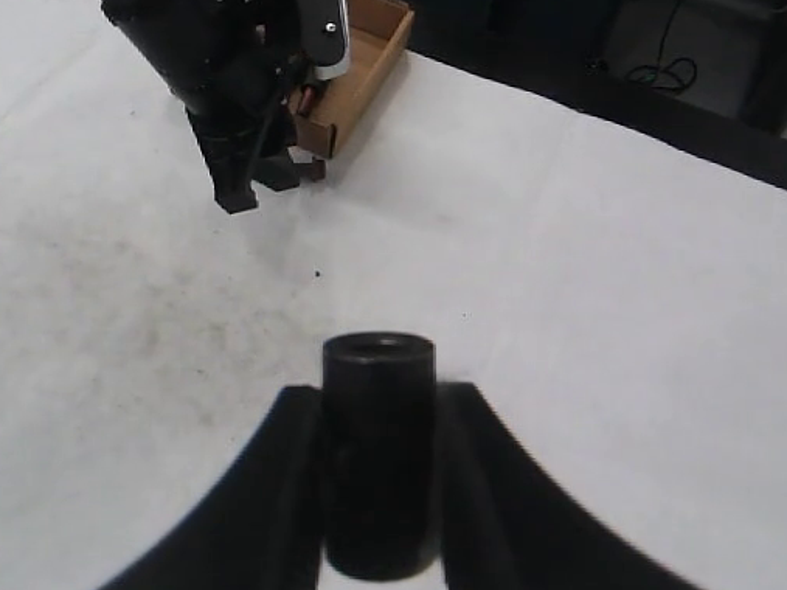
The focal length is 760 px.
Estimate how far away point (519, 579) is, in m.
0.068
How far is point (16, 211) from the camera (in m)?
0.551
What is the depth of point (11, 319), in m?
0.505
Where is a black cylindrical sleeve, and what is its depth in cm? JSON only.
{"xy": [376, 472], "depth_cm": 10.8}
